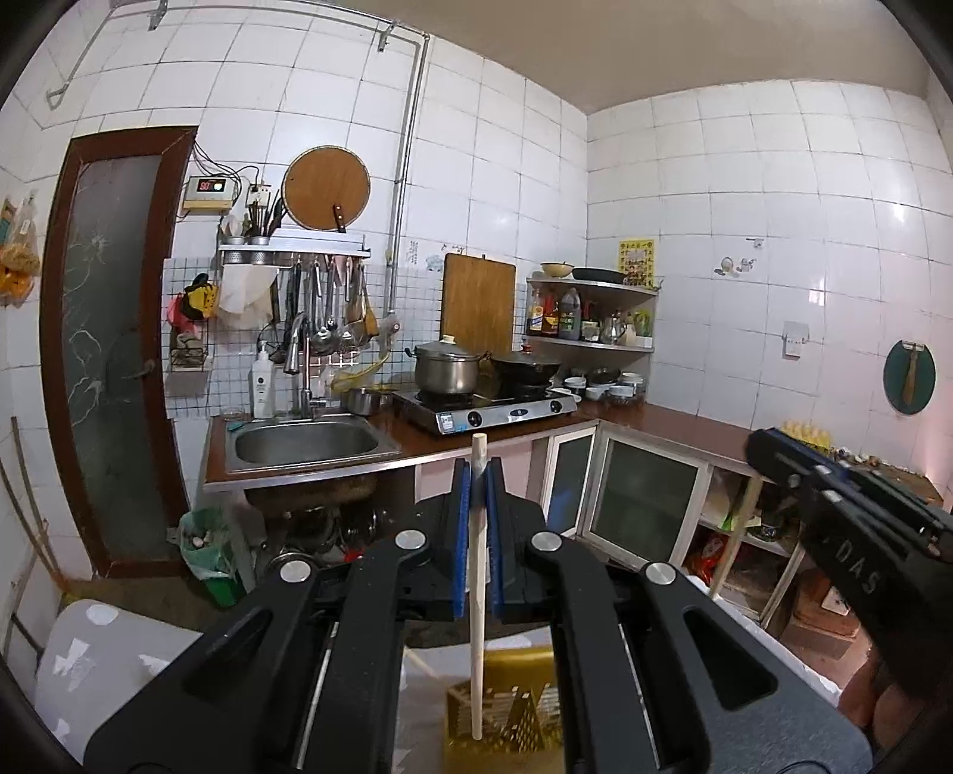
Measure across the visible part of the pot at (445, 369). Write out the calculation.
Physical span ~ 22.9 cm
Edges: (415, 365), (478, 365)
Span in the image = 478 - 415 = 63 px
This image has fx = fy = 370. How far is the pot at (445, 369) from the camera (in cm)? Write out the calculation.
Distance from the camera = focal length * physical span / span in the image = 370 * 22.9 / 63 = 134.5 cm
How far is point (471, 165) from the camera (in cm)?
162.8
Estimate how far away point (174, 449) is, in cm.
105.0
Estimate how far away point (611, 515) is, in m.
1.57
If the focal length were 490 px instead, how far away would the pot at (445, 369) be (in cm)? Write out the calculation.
Distance from the camera = focal length * physical span / span in the image = 490 * 22.9 / 63 = 178.1 cm
